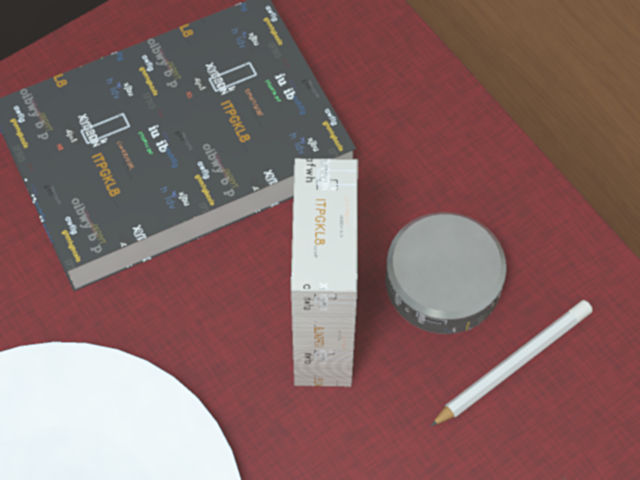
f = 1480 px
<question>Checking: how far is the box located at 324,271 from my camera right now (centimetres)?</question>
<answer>Around 91.4 cm</answer>
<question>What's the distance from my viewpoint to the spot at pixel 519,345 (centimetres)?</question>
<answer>Around 106.7 cm</answer>
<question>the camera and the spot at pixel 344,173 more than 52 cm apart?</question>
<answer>Yes</answer>
